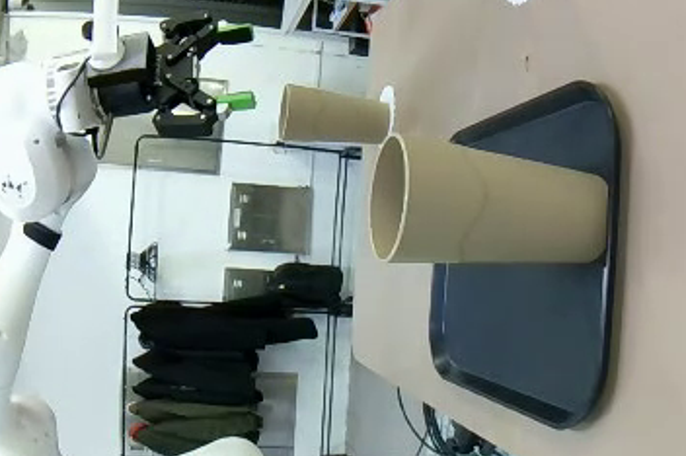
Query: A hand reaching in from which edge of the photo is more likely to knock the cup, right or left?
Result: right
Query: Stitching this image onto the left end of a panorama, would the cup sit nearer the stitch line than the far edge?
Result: yes
